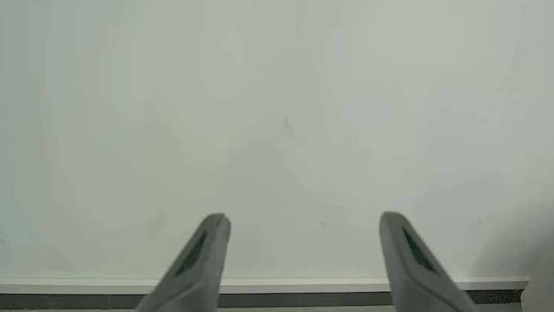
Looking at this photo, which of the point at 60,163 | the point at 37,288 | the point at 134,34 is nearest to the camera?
the point at 134,34

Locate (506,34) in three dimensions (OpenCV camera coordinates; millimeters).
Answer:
(324, -172, 520)

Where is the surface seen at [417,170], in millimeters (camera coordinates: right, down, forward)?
(235, 24, 607)

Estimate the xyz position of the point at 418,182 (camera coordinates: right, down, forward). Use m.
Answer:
(0.241, 0.045, 0.618)

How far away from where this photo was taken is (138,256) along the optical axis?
649 mm

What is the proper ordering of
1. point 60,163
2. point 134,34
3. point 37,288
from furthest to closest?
1. point 37,288
2. point 60,163
3. point 134,34

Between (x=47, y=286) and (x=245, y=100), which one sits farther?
(x=47, y=286)

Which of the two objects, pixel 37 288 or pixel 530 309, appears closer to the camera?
pixel 530 309

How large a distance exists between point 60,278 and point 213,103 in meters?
0.436

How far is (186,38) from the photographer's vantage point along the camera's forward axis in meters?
0.504

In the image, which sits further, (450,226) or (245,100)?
(450,226)

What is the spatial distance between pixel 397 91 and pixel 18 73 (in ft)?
1.709

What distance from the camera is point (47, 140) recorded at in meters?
0.550

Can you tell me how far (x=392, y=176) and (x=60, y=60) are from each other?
20.19 inches

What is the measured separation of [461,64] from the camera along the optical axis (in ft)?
1.756

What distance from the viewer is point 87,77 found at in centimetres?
51.6

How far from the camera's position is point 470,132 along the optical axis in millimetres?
583

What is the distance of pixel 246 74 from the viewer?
0.527m

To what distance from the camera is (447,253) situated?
692 mm

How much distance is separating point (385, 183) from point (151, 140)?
376mm

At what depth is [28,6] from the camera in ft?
1.568

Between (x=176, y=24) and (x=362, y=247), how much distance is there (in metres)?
0.477

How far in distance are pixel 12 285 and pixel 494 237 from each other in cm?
89.4
